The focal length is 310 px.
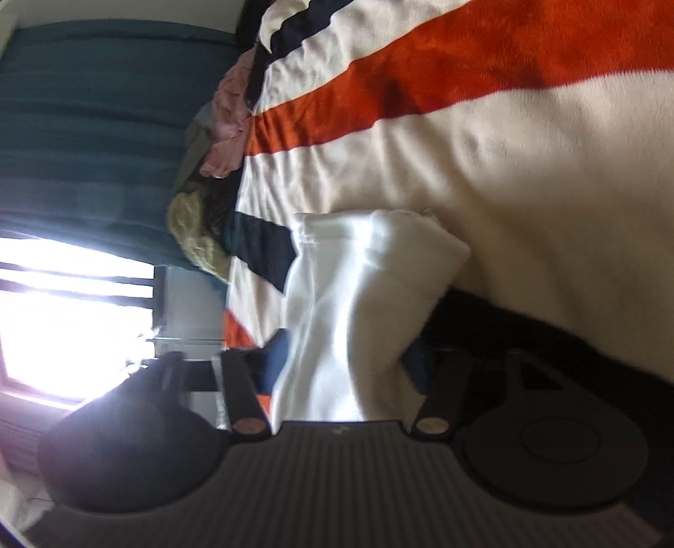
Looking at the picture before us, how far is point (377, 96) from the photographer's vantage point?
0.198m

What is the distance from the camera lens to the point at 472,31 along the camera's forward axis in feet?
0.417

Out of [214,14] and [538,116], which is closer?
[538,116]

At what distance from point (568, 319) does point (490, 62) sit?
0.126 meters

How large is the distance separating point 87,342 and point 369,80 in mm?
2178

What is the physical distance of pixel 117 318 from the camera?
1.535m

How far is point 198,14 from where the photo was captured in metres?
1.067

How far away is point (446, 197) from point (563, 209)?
0.060 meters

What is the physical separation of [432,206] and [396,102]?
81mm

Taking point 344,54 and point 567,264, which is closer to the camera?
point 567,264

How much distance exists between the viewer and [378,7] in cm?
19.4

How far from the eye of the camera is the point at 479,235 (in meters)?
0.130

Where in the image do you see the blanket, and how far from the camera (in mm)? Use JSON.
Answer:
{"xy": [526, 177], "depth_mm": 112}

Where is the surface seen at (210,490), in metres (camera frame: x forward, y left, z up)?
(0.040, 0.023, -0.038)

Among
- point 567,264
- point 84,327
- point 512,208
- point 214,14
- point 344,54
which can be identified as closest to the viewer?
point 567,264

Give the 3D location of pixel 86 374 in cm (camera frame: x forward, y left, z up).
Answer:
(148.0, 173.2, -73.5)

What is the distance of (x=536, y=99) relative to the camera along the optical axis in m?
0.103

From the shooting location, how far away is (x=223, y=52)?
1.324m
